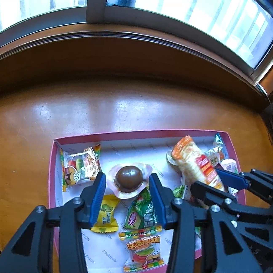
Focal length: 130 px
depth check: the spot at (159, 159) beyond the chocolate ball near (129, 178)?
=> Yep
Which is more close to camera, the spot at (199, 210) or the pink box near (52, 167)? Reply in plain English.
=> The spot at (199, 210) is nearer the lens.
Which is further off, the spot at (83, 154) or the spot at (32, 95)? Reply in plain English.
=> The more distant is the spot at (32, 95).
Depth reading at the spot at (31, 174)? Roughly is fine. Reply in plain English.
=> Its depth is about 21 centimeters.
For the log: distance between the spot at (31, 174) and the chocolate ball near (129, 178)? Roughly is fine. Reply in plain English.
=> It comes to 25 centimeters.
